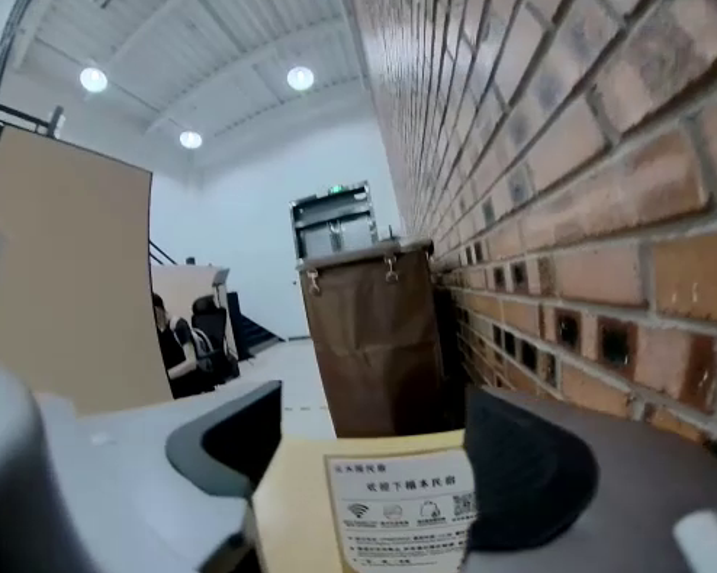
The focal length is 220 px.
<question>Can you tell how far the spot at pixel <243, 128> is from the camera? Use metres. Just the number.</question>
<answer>4.76</answer>
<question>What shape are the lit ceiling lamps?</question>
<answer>Round.</answer>
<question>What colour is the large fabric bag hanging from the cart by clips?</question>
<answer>Dark brown.</answer>
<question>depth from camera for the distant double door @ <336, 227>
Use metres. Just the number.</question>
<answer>4.67</answer>
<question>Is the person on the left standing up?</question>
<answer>No, they are sitting.</answer>
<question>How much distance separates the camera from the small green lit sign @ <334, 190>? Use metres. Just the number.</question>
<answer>4.52</answer>
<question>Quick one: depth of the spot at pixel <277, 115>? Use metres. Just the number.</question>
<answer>4.58</answer>
